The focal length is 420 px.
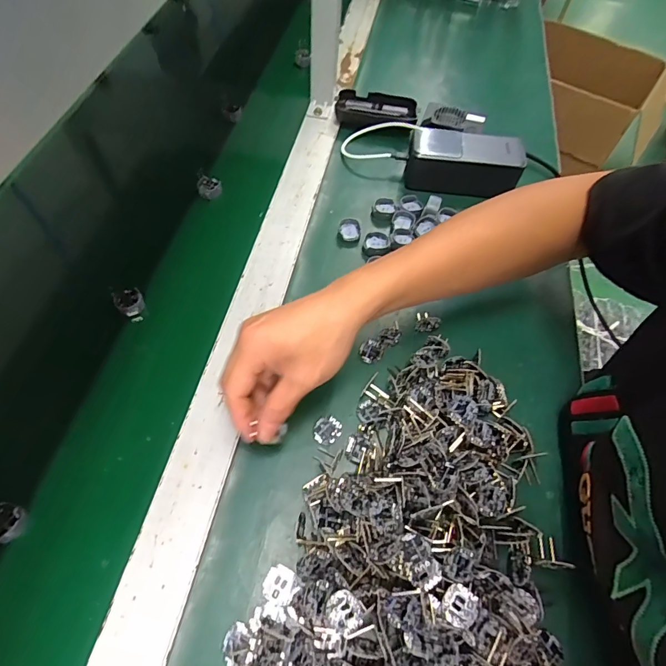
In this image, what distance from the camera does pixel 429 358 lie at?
1.242 ft

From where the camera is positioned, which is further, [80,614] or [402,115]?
[402,115]

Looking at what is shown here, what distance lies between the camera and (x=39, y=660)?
28.3 centimetres

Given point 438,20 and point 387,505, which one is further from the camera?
point 438,20

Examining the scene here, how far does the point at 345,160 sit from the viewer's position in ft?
1.754

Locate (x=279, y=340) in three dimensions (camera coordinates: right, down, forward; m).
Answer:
(-0.037, 0.005, 0.293)

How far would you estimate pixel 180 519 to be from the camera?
0.323 m

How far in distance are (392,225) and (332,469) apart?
0.282m

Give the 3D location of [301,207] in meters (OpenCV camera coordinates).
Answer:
(-0.036, -0.145, 0.490)

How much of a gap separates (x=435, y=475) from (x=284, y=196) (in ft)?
1.147

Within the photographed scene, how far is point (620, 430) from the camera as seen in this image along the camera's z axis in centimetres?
28.9

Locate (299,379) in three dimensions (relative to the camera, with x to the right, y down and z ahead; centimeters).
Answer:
(-2.4, 3.3, 30.2)

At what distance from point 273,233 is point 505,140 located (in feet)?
0.940

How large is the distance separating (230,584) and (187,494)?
73mm

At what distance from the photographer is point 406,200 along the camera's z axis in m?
0.492

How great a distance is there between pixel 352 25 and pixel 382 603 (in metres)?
0.829

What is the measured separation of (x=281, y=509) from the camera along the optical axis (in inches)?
13.20

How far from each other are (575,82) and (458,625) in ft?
5.557

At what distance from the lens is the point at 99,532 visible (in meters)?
0.328

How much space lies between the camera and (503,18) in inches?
31.94

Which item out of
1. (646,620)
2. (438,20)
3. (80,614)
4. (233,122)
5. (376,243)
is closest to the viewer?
(646,620)

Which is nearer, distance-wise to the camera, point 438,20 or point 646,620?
point 646,620

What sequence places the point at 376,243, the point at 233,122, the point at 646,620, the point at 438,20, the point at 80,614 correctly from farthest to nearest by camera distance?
the point at 438,20
the point at 233,122
the point at 376,243
the point at 80,614
the point at 646,620
